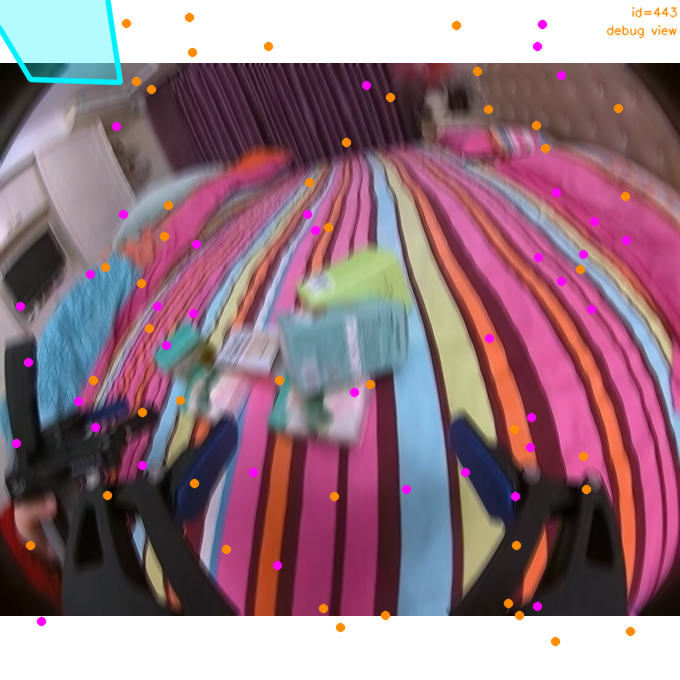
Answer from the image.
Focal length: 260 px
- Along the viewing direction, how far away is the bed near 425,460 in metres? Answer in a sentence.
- The z-distance from the camera to the bed near 425,460 is 0.151 meters.
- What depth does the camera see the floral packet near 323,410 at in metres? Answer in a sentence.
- Seen from the camera, the floral packet near 323,410 lies at a depth of 0.173 meters.
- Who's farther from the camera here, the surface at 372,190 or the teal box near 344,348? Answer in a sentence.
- Of the surface at 372,190 and the teal box near 344,348, the more remote from the camera is the surface at 372,190.
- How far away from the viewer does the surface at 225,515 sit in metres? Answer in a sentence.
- The image puts the surface at 225,515 at a depth of 0.156 meters.
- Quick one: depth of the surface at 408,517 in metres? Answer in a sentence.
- The range from the camera to the surface at 408,517 is 0.130 meters.
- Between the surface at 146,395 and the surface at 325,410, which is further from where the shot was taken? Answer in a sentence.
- Between the surface at 325,410 and the surface at 146,395, the object deeper in the scene is the surface at 146,395.
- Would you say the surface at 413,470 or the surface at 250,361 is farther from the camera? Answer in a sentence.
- Between the surface at 413,470 and the surface at 250,361, the object deeper in the scene is the surface at 250,361.
